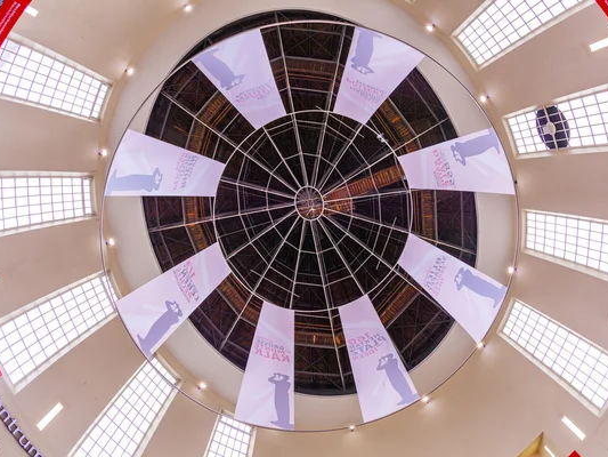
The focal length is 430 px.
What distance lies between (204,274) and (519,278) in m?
13.9

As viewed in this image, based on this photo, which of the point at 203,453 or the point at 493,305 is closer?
the point at 493,305

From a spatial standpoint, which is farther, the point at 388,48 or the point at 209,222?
the point at 209,222

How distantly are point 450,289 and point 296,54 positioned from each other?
45.4 ft

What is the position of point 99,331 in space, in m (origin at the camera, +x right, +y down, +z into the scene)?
(-8.84, 4.48, 18.78)

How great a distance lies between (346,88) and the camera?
1639 cm

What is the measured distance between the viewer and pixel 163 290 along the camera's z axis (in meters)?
17.5

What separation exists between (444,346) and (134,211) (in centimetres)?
1665

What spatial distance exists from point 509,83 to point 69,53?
54.4 feet

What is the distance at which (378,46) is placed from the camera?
1548cm

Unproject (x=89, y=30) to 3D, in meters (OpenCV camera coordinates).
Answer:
(-7.77, -7.18, 15.73)

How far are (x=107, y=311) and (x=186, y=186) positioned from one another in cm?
708

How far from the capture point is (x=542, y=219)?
58.2ft

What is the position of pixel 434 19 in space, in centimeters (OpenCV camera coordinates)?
(520, -831, 1683)

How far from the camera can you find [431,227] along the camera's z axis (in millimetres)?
23166

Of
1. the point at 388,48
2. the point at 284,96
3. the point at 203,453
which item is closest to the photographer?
the point at 388,48

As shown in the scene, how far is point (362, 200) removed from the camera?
934 inches

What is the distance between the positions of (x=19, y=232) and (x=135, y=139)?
5.53 m

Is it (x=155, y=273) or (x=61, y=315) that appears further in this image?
(x=155, y=273)

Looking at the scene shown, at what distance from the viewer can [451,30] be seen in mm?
16764

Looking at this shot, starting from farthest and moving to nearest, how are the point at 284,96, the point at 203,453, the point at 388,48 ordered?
the point at 284,96 > the point at 203,453 > the point at 388,48

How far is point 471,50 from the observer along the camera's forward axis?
17.1 meters

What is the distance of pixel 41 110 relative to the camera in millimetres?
15785
